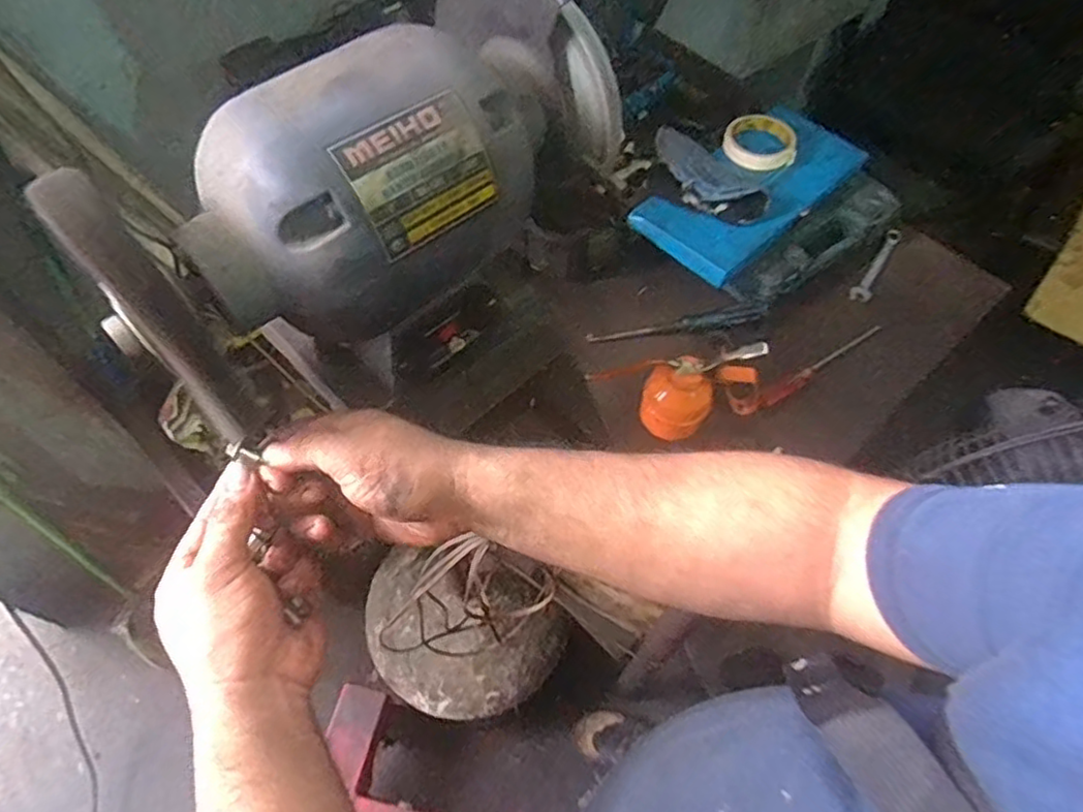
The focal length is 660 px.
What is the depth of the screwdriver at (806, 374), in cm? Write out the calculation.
Edges: (758, 401), (881, 330)
True span across the view ≈ 17.6 cm
Span in pixels = √((881 - 758)² + (401 - 330)²) = 142 px
Depth = focal length · true span / span in pixels = 660 · 17.6 / 142 = 81.8 cm
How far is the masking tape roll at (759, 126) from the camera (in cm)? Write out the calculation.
Edges: (721, 143), (797, 143)
True span across the view ≈ 10.4 cm
Span in pixels = 797 - 721 = 76 px
Depth = focal length · true span / span in pixels = 660 · 10.4 / 76 = 90.3 cm
